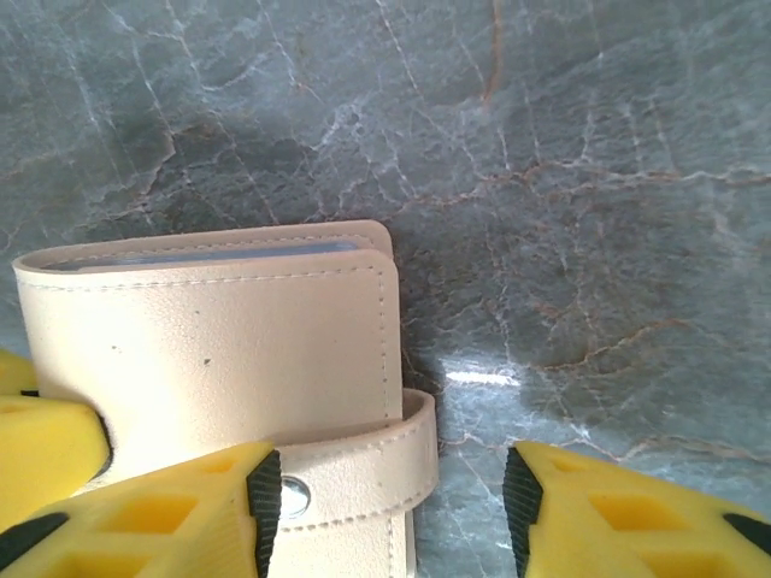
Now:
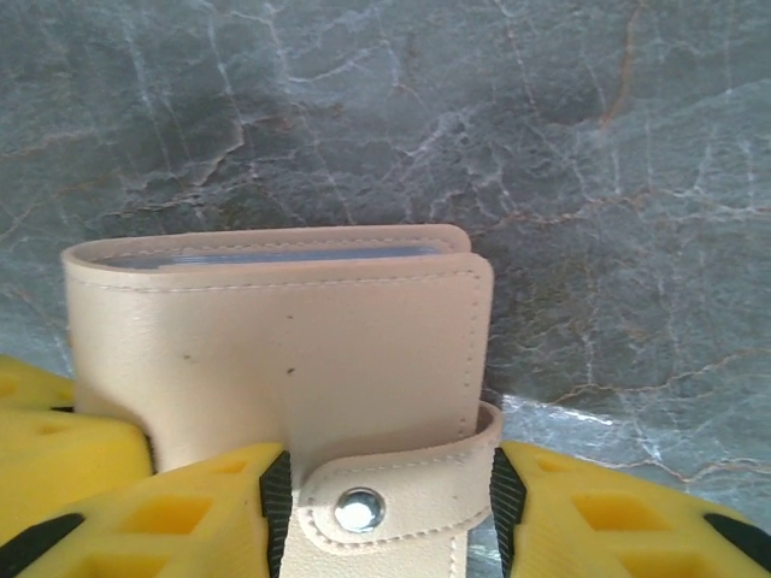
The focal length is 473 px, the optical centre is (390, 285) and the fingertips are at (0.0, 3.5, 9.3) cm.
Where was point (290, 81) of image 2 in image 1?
[205, 90]
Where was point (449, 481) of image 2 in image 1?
[372, 468]
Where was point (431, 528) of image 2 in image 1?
[359, 513]
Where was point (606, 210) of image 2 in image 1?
[500, 186]
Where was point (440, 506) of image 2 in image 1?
[365, 492]
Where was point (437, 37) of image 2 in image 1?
[323, 34]
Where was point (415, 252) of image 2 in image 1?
[330, 248]
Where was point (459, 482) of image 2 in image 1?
[382, 469]
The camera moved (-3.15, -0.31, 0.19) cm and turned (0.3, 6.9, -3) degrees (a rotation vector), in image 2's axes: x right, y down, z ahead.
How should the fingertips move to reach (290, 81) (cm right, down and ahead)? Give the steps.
Same point in image 1: (205, 90)
Lens distortion: small
Corrected for the turn = (205, 90) rotated by (-0.3, -6.9, 3) degrees = (148, 71)
Shift in x = 148 - 290 = -142 px
Pixels from centre = 148 - 390 = -242 px
Depth = (focal length * move right - pixels from centre * move ahead) / shift = (473 * (-3.15) - (-242) * 0.19) / (-142) = (-1489.95 - (-45.98)) / (-142) = -1443.97 / (-142) = 10.2 cm
Right of the camera = (x - centre x) * depth / focal length = (290 - 390) * 10.2 / 473 = -2.2 cm
Down from the camera = (y - centre y) * depth / focal length = (81 - 285) * 10.2 / 473 = -4.4 cm
From the fingertips = (right, down, depth) - fingertips = (-2.2, -4.4, 10.2) - (0.0, 3.5, 9.3) = (-2.2, -7.9, 0.9) cm
Would the fingertips close on that exact spot? no
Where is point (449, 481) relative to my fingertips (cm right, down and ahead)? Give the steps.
Same point in image 1: (372, 468)
Lens distortion: small
Corrected for the turn = (372, 468) rotated by (-0.3, -6.9, 3) degrees = (305, 471)
Shift in x = 305 - 449 = -144 px
Pixels from centre = 305 - 390 = -85 px
Depth = (focal length * move right - pixels from centre * move ahead) / shift = (473 * (-3.15) - (-85) * 0.19) / (-144) = (-1489.95 - (-16.15)) / (-144) = -1473.8 / (-144) = 10.2 cm
Right of the camera = (x - centre x) * depth / focal length = (449 - 390) * 10.2 / 473 = 1.3 cm
Down from the camera = (y - centre y) * depth / focal length = (481 - 285) * 10.2 / 473 = 4.2 cm
From the fingertips = (right, down, depth) - fingertips = (1.3, 4.2, 10.2) - (0.0, 3.5, 9.3) = (1.3, 0.7, 0.9) cm
Would the fingertips close on that exact spot? maybe
